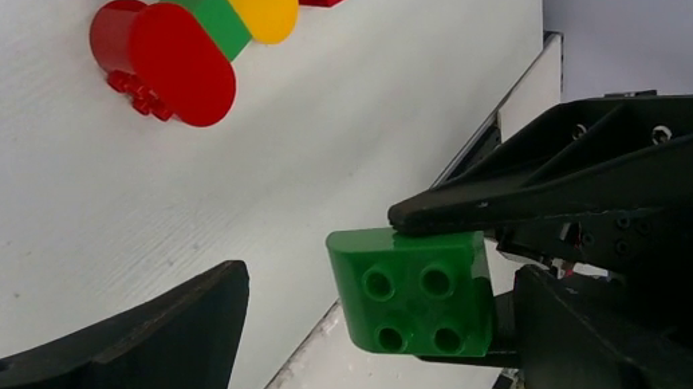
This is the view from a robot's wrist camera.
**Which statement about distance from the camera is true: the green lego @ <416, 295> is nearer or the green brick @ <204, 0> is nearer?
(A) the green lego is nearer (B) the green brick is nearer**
A

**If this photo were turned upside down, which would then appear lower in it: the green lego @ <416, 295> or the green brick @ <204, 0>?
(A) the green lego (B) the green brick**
B

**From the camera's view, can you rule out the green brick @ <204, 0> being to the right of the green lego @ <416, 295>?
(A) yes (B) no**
A

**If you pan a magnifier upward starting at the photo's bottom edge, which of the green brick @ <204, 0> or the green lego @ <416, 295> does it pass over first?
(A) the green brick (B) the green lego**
B

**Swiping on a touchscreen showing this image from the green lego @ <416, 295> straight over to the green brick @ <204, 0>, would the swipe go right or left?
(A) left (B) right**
A

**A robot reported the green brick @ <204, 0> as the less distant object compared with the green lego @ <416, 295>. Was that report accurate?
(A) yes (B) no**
B

